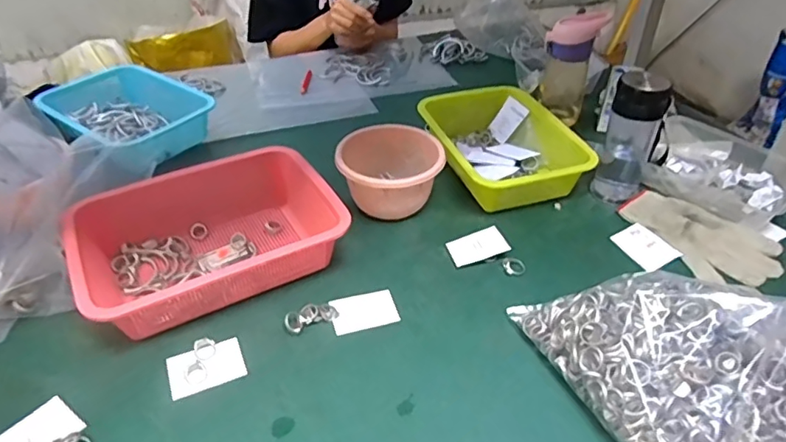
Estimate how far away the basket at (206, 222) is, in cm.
67.8
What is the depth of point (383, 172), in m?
0.73
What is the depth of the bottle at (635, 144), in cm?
75.9
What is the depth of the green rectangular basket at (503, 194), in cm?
84.7
